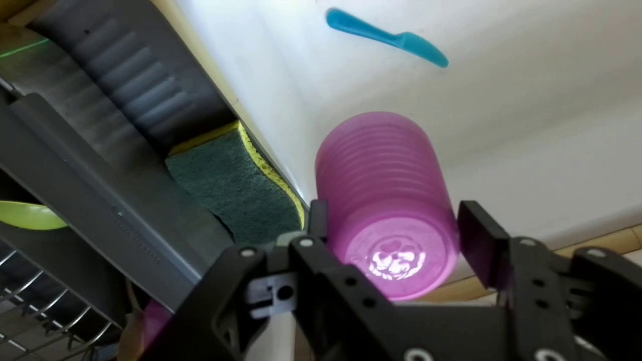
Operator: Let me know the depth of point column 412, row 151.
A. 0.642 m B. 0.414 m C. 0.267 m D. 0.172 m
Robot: D
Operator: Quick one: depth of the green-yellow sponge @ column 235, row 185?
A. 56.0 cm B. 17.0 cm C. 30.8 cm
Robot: C
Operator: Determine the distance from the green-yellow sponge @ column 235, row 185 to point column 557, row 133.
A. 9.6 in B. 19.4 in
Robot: B
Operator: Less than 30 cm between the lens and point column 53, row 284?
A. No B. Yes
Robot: A
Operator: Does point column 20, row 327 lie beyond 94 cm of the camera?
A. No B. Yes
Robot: A
